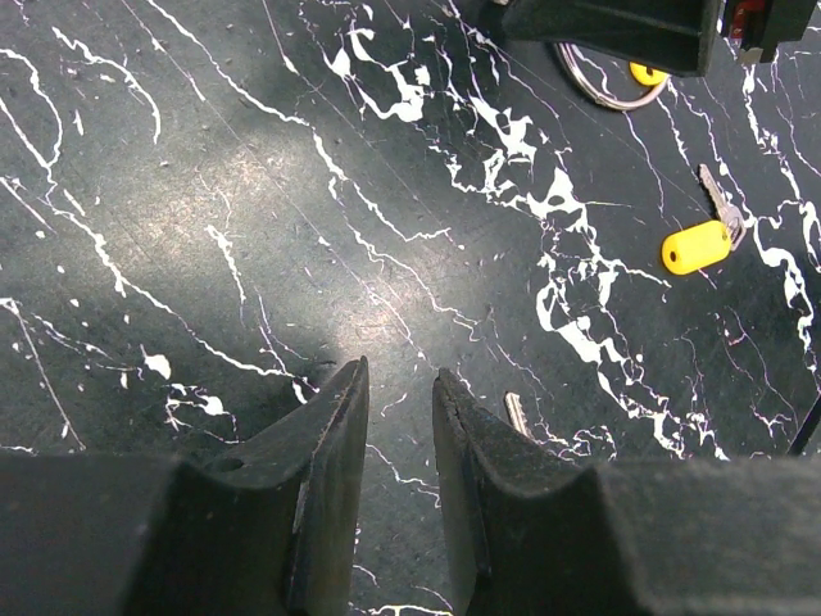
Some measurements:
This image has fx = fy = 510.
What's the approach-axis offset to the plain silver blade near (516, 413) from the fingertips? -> 0.028 m.
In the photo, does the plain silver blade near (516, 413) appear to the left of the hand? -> No.
